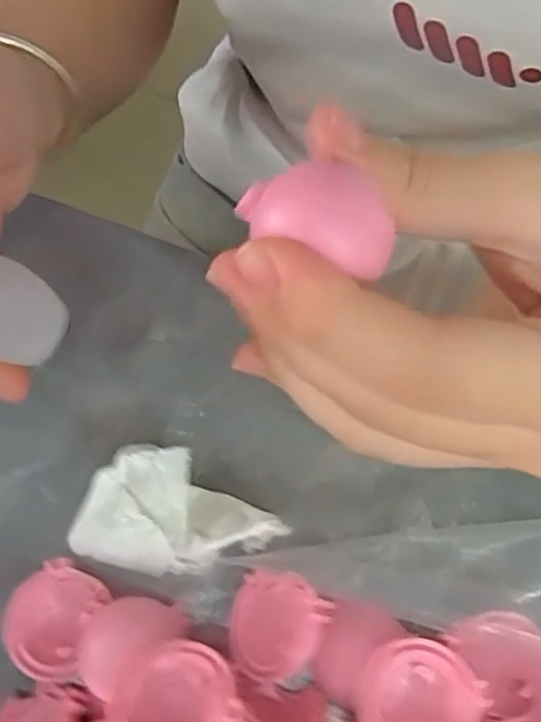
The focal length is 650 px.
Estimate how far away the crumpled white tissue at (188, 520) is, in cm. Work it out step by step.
Endpoints: (90, 482), (291, 531)
True size ≈ 6.4 cm
Size in pixels = √((291 − 90)² + (531 − 482)²) = 207 px
Depth = focal length × true size / size in pixels = 650 × 6.4 / 207 = 20.1 cm
